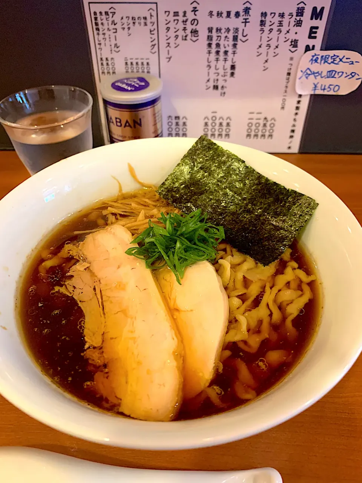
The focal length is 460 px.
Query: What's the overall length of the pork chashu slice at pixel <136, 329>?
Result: 114 millimetres
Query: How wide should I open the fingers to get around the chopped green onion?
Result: 62 millimetres
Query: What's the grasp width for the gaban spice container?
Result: 51 millimetres
